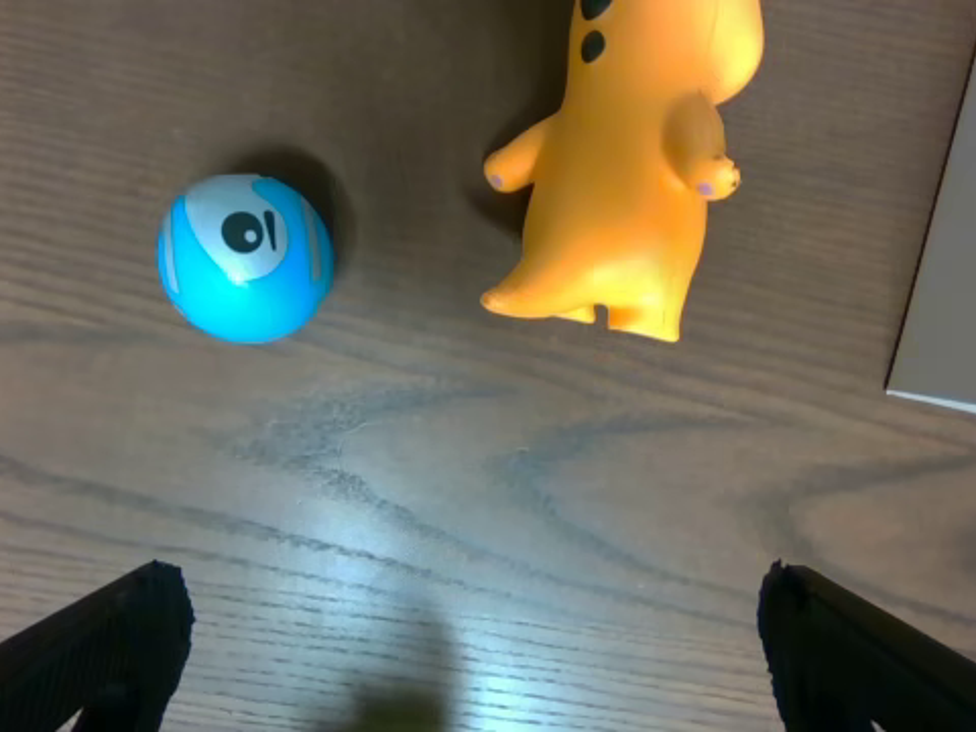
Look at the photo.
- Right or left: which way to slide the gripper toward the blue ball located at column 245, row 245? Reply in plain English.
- The blue ball located at column 245, row 245? left.
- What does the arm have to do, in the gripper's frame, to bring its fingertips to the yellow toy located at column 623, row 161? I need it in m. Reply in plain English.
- Shift 0.05m right, 0.04m up and 0.15m forward.
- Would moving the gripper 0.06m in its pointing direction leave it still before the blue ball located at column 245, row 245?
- Yep.
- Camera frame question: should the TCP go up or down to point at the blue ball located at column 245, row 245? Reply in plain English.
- Nudge it up.
